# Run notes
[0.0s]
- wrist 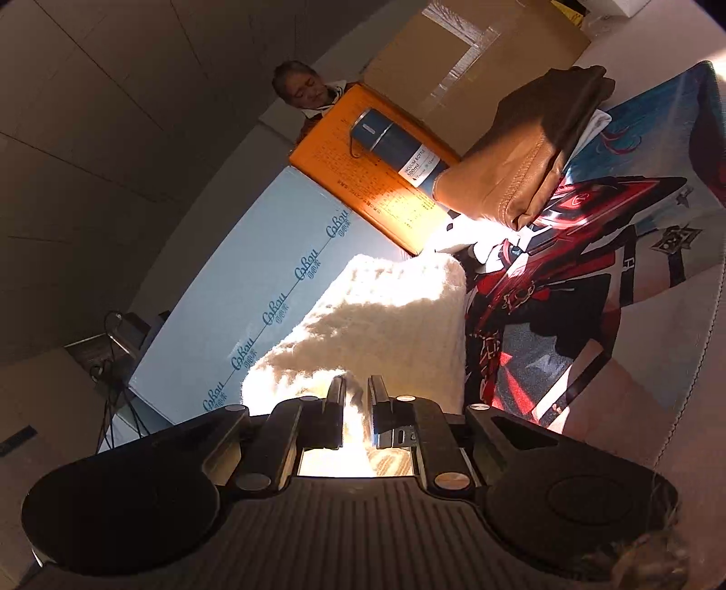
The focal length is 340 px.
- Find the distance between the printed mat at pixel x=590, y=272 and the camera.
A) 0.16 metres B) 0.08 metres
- A
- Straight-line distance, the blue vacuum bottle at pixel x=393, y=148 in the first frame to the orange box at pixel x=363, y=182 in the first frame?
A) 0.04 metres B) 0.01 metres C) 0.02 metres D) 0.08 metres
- D
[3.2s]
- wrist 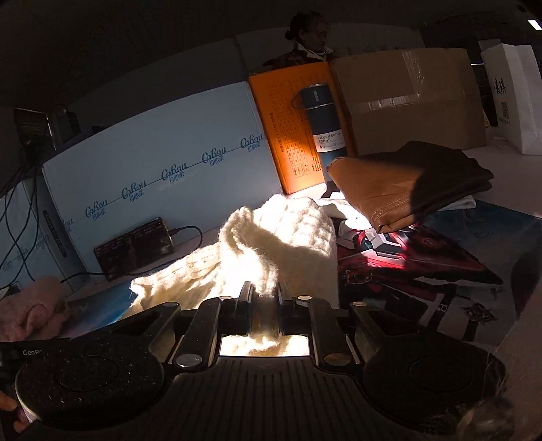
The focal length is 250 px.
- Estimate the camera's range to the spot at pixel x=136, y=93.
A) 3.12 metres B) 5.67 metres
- A
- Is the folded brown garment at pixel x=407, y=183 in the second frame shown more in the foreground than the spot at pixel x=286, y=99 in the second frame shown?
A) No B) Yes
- B
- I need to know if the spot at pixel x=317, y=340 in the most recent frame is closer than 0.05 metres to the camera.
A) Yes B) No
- B
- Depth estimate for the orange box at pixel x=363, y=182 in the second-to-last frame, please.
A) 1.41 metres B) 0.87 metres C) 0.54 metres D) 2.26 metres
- C
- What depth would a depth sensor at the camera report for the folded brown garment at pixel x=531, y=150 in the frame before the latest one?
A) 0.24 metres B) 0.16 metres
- A
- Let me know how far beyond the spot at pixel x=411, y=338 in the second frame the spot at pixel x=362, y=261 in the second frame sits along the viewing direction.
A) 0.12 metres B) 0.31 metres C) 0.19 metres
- C
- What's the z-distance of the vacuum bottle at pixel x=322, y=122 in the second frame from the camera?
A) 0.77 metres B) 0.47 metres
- B
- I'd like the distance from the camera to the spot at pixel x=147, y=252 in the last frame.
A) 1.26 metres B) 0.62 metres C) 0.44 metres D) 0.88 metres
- C
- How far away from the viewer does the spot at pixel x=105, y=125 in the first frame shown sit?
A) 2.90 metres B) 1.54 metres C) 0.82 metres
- B
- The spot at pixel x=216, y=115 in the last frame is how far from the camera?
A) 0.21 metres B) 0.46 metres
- B
